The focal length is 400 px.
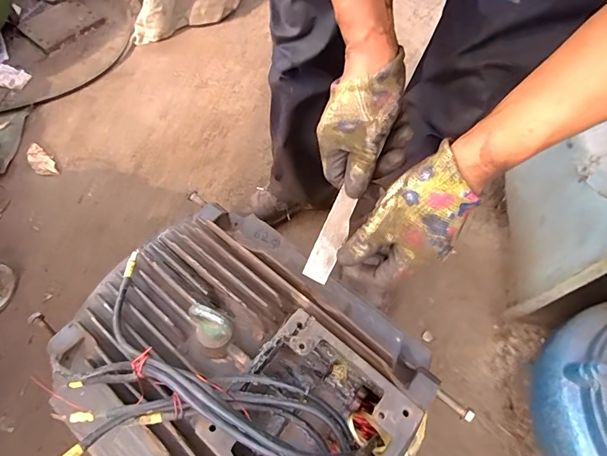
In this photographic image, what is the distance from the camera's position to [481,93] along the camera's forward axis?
505mm

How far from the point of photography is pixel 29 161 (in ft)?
3.19

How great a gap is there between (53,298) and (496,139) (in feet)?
2.83

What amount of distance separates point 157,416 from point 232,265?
18.7 cm

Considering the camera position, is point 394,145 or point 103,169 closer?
point 394,145

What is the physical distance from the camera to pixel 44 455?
2.230ft

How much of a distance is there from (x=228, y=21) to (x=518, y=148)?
1217 millimetres

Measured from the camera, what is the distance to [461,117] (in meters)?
0.54

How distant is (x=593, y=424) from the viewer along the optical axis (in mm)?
594

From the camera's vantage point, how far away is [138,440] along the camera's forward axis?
1.336 feet

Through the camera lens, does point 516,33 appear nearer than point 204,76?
Yes

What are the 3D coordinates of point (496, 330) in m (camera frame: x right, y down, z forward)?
(0.397, 0.215, 0.870)

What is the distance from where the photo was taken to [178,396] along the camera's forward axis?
36.8 centimetres

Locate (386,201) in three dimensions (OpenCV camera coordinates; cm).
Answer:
(7.1, -2.3, 36.0)

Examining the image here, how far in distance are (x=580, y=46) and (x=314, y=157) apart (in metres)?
0.51

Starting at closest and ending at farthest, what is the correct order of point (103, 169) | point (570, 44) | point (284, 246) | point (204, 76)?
1. point (570, 44)
2. point (284, 246)
3. point (103, 169)
4. point (204, 76)

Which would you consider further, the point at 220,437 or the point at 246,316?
the point at 246,316

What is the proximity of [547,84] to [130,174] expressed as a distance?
91.6 centimetres

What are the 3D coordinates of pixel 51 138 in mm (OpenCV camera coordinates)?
(-677, -238, 1031)

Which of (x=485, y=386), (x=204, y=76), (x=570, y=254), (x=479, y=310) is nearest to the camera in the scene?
(x=570, y=254)

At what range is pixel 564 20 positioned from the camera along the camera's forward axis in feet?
1.38

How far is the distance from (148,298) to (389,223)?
0.28 metres

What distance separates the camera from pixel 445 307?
2.939 ft
